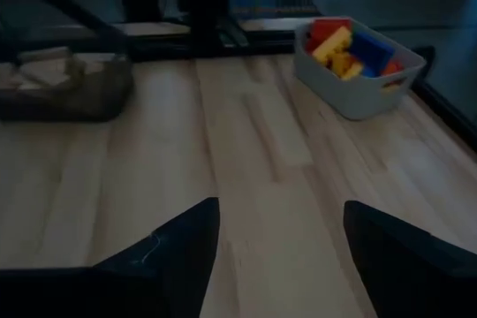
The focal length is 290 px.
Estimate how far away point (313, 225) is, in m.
0.323
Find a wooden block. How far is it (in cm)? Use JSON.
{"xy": [59, 52], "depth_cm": 44.7}
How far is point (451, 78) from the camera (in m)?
2.415
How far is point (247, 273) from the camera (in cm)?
28.2
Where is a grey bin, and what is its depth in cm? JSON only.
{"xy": [356, 96], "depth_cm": 42.7}
